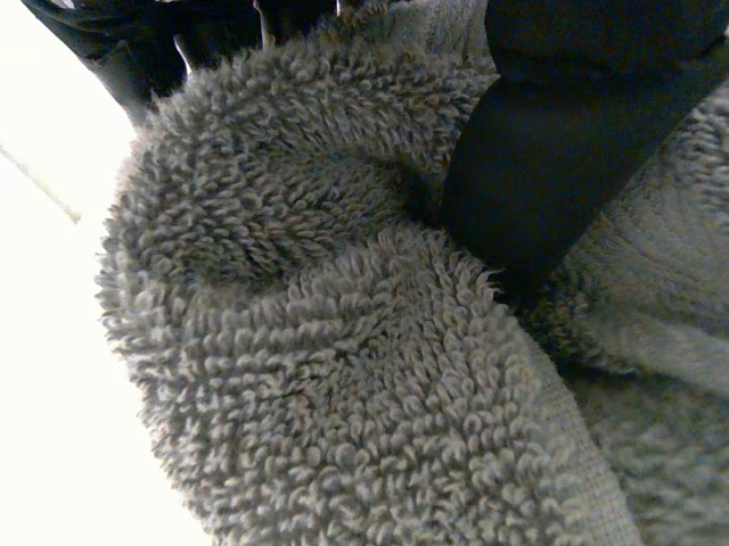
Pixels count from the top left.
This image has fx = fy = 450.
**Question:** Can you tell if point [31, 218] is more than 0.9 m away from the camera? (yes/no)
**Answer:** no

**Question:** Verify: point [23, 248] has smaller depth from the camera than point [42, 142]. (yes/no)
**Answer:** yes

**Question:** Tell me the distance from the viewpoint to point [25, 201]. Give it in m. Round it.
**Answer:** approximately 0.57 m

**Question:** Please estimate how far point [42, 142] lies from point [25, 201]. Give it in m. Round it.
**Answer:** approximately 0.09 m

**Question:** How far away does point [54, 212] sit from the point where this was shot? Give it in m. Round it.
**Answer:** approximately 0.62 m

**Question:** What is the depth value of point [96, 125]? Give it in m. Round it.
**Answer:** approximately 0.61 m

**Question:** What's the camera's distance to point [9, 191]? Give it in m. Round it.
**Answer:** approximately 0.55 m

